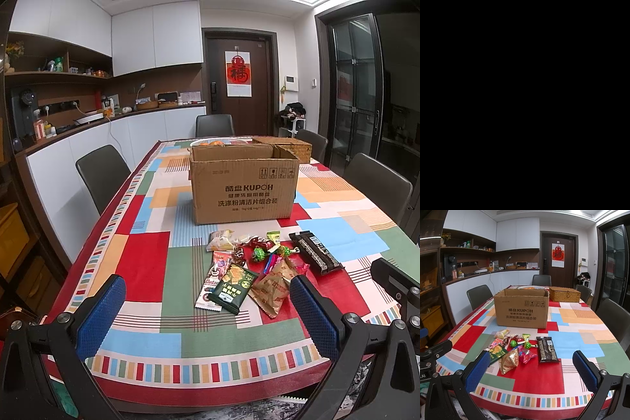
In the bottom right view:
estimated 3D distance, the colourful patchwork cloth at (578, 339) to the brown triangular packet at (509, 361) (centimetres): 29.2
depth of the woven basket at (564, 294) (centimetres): 75.6
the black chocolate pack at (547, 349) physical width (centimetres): 5.7
